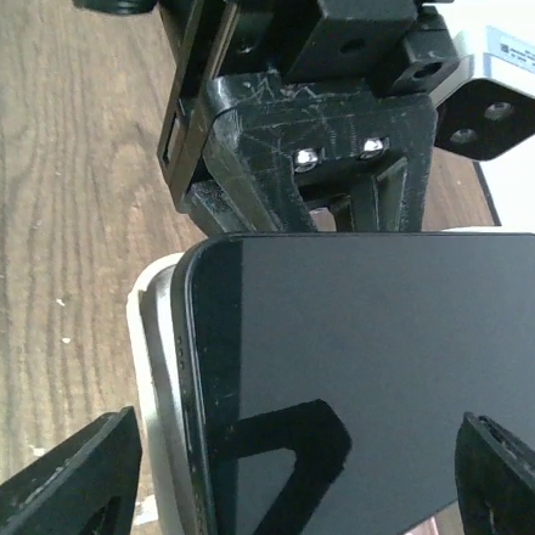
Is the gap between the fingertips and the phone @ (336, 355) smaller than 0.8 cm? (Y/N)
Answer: N
